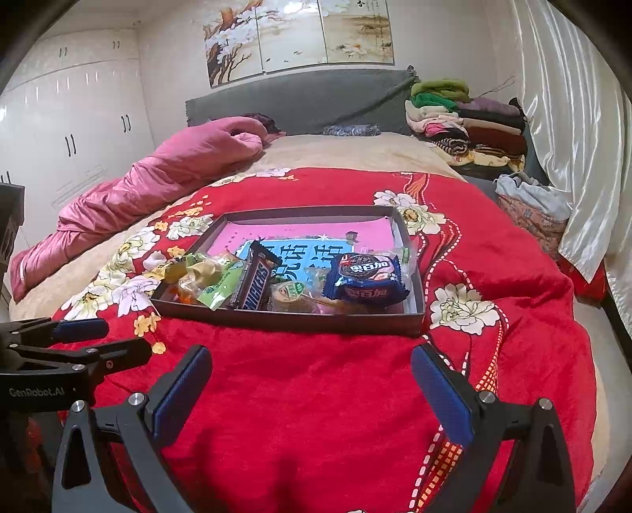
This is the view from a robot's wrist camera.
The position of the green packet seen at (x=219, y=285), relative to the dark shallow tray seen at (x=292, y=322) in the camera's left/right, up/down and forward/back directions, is 0.081 metres to the left, 0.031 metres up and 0.032 metres forward.
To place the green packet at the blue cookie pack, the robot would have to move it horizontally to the right in the image.
